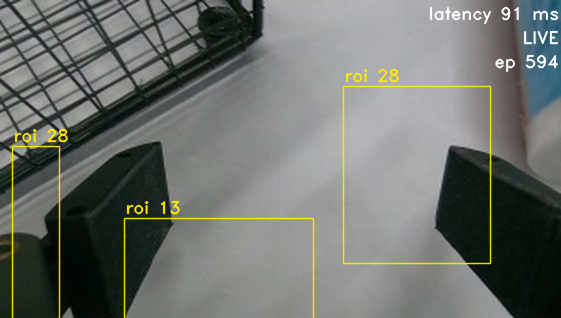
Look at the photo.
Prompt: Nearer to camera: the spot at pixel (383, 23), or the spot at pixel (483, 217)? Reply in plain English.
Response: The spot at pixel (483, 217) is closer.

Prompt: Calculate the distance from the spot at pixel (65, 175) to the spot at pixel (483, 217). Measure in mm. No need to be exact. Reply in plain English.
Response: It's about 127 mm.

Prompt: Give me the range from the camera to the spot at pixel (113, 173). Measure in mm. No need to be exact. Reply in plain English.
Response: The depth is 81 mm.

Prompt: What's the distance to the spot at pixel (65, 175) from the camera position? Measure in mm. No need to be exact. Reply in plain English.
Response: It's about 126 mm away.

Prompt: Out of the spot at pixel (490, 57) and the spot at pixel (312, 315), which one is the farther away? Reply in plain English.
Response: the spot at pixel (490, 57)

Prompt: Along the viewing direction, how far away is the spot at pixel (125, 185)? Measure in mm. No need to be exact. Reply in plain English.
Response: It's roughly 78 mm from the lens.

